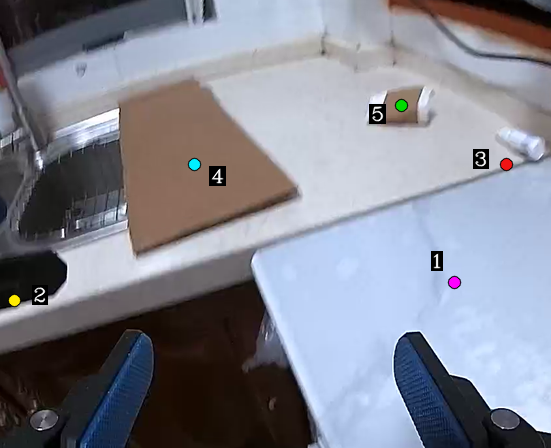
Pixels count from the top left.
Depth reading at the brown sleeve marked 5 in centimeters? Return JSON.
{"value_cm": 54.4}
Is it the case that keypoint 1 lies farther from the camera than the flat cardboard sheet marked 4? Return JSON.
{"value": false}
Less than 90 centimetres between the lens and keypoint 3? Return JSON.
{"value": true}
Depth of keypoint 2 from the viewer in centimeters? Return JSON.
{"value_cm": 10.2}
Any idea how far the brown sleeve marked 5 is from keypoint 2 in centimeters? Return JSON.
{"value_cm": 54.8}
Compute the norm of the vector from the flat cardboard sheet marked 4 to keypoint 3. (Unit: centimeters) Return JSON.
{"value_cm": 41.1}
